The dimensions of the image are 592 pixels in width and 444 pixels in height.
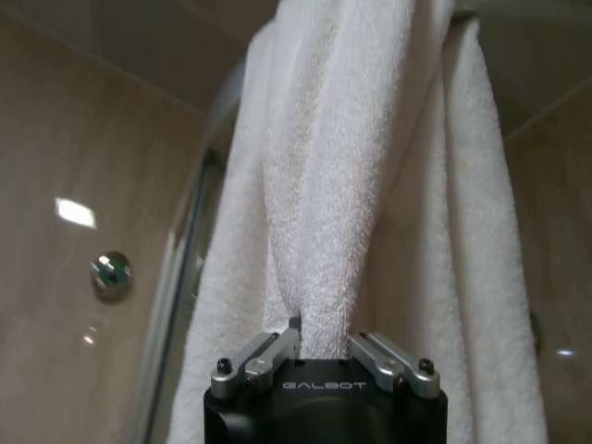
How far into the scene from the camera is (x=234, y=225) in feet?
0.842

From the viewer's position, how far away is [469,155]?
28.1 centimetres

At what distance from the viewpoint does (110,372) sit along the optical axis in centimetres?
71.1

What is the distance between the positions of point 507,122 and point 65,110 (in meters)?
1.248

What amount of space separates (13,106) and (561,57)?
137.0cm

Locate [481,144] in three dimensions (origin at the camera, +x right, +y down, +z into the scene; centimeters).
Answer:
(17.0, -5.6, 28.1)

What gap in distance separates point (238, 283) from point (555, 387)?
83.3 cm

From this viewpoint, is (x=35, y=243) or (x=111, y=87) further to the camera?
(x=111, y=87)

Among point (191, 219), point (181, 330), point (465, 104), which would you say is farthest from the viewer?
point (191, 219)

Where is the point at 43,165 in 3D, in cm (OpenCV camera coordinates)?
(-65.6, -11.3, 76.4)

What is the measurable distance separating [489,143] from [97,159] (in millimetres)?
922

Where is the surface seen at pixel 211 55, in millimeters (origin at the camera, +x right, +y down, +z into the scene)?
(-246, -354, 835)

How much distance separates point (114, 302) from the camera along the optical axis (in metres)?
0.750

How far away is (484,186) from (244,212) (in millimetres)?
217

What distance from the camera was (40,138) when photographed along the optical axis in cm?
77.7

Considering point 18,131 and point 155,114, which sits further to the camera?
point 155,114

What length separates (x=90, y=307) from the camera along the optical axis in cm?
72.6

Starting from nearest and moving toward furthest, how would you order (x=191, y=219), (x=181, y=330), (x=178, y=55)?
(x=181, y=330) → (x=191, y=219) → (x=178, y=55)

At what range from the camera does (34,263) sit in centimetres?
70.1

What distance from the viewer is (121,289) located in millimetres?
756

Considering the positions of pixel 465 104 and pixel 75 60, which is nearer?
pixel 465 104

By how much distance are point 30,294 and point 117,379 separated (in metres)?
0.240

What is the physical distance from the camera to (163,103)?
0.958 m
